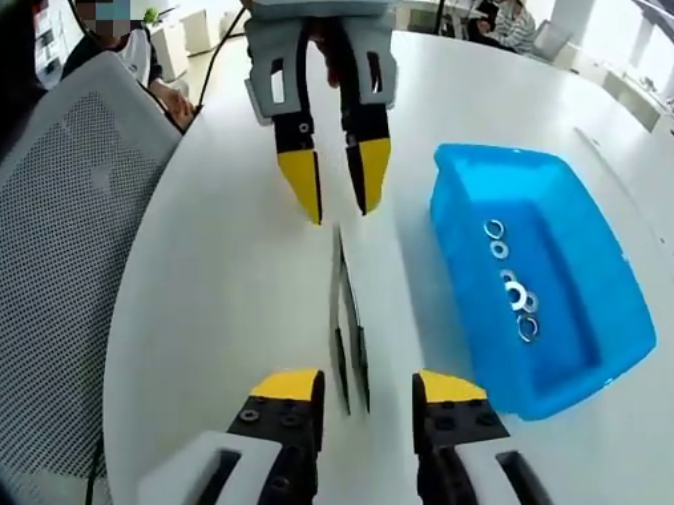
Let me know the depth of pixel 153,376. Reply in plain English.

5.4 inches.

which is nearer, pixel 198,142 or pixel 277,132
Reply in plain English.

The closer one is pixel 277,132.

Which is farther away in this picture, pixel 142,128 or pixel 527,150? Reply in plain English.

The more distant is pixel 142,128.

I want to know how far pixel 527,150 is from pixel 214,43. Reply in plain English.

About 174.5 inches, straight-line.

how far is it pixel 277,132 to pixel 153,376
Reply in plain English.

Looks like 6.6 inches.

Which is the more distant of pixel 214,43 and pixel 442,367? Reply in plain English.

Farther: pixel 214,43

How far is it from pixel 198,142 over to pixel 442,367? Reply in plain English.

It's about 12.2 inches.

